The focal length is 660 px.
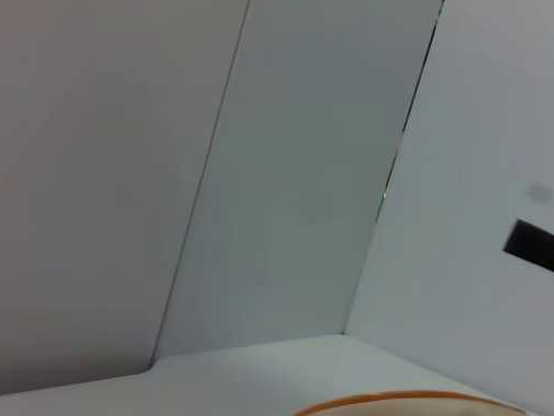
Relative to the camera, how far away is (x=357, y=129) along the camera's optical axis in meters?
0.839

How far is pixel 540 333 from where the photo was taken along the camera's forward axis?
829mm

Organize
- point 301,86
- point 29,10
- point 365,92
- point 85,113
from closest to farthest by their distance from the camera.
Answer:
point 29,10 → point 85,113 → point 301,86 → point 365,92

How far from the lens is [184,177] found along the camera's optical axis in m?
0.596

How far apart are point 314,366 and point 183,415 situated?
0.258m

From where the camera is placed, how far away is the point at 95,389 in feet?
1.706

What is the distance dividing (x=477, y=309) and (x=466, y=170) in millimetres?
185

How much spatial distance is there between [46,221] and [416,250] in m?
0.567

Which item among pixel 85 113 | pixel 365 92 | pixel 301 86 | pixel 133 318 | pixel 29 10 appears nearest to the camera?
pixel 29 10

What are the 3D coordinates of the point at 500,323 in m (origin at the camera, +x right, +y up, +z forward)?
(0.286, -0.149, 0.855)

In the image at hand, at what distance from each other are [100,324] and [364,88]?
44.8 centimetres

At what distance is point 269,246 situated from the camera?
74.1cm

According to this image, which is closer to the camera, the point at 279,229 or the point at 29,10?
the point at 29,10

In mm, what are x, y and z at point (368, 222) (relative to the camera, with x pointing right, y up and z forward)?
(127, -20, 930)

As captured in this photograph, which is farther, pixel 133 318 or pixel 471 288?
pixel 471 288

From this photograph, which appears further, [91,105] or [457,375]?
[457,375]

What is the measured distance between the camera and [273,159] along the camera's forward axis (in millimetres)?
706

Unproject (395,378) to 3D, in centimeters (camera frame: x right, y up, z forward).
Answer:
(14.2, -20.4, 79.4)

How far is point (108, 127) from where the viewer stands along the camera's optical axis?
51.1 centimetres

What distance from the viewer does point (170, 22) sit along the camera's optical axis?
538 millimetres

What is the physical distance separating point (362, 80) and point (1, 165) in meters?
0.488

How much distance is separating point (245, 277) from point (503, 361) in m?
0.367

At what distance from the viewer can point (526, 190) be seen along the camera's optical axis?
85.7 centimetres
